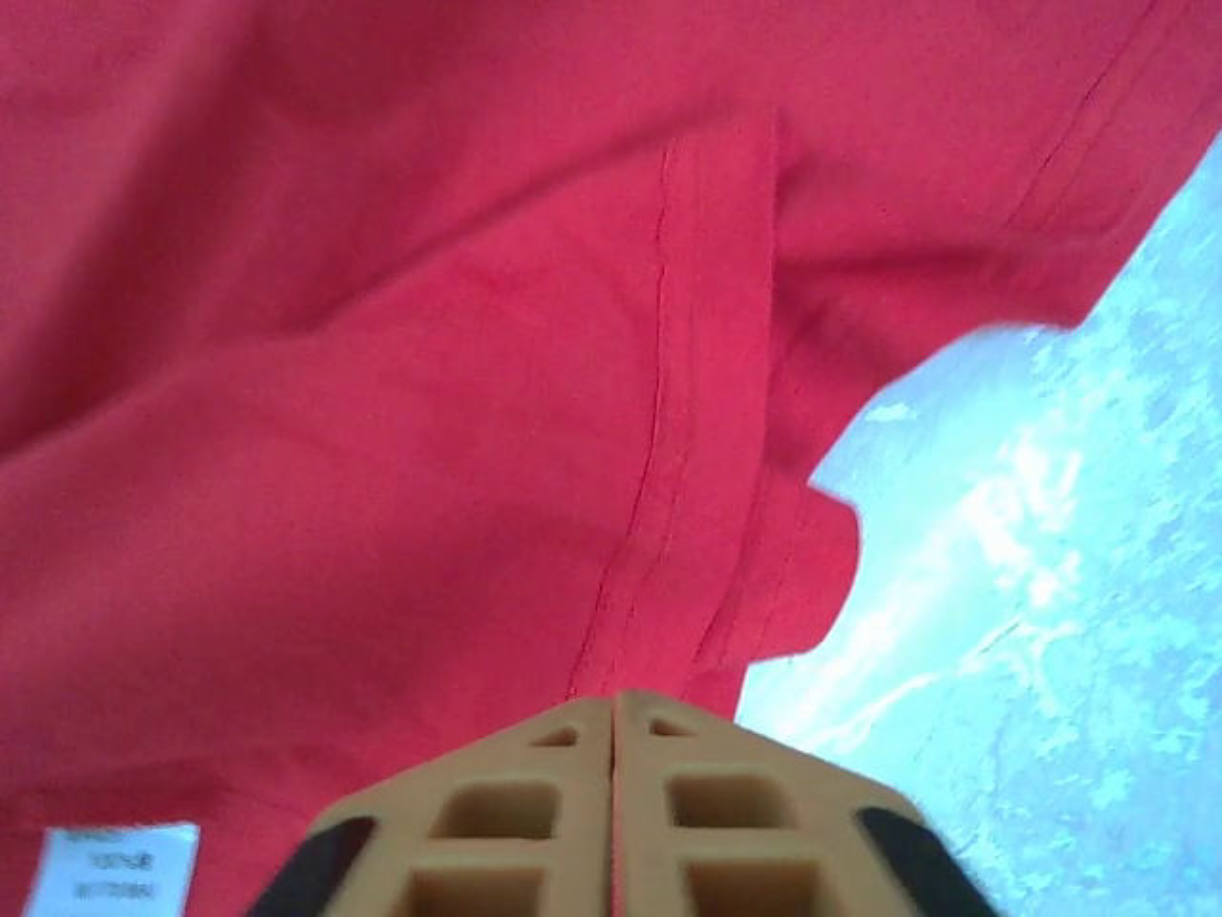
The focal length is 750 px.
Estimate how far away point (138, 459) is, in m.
0.142
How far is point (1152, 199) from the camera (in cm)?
16.7
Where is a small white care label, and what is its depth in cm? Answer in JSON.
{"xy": [119, 868], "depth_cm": 16.6}
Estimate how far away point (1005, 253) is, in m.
0.166
